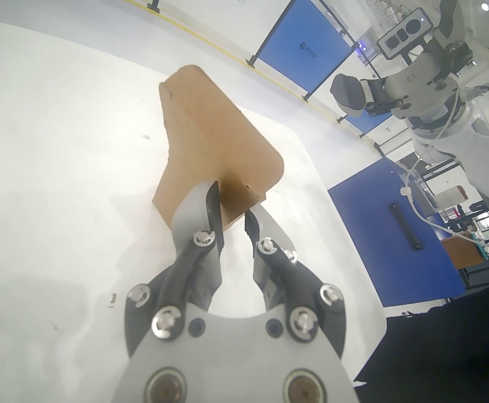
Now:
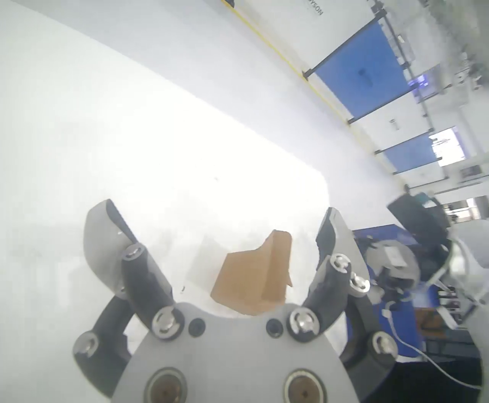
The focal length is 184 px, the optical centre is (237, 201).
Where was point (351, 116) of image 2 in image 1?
[306, 92]
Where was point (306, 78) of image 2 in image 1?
[252, 65]
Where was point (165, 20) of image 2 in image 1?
[89, 36]
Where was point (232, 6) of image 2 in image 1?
[157, 12]
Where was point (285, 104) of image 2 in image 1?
[238, 93]
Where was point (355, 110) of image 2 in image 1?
[308, 84]
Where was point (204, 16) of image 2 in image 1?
[131, 26]
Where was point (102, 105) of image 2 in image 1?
out of view
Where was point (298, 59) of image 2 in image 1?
[239, 49]
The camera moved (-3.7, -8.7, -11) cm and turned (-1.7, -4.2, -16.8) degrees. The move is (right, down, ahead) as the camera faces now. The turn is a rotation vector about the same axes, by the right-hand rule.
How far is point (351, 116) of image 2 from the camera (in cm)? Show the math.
Same point in image 1: (306, 92)
Lens distortion: small
Corrected for the turn = (306, 92) rotated by (1.7, 4.2, 16.8) degrees = (354, 108)
Disparity in y = 108 - 116 = -8 px, too small to triangulate
Depth: about 332.5 cm
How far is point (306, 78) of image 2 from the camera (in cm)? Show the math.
Same point in image 1: (252, 65)
Lens distortion: small
Corrected for the turn = (252, 65) rotated by (1.7, 4.2, 16.8) degrees = (307, 67)
Disparity in y = 67 - 78 = -11 px
Pixels from centre = 67 - 201 = -134 px
Depth = (focal length * move down - pixels from centre * move ahead) / disparity = (184 * (-8.7) - (-134) * (-11)) / (-11) = (-1600.8 - 1474) / (-11) = -3074.8 / (-11) = 279.5 cm
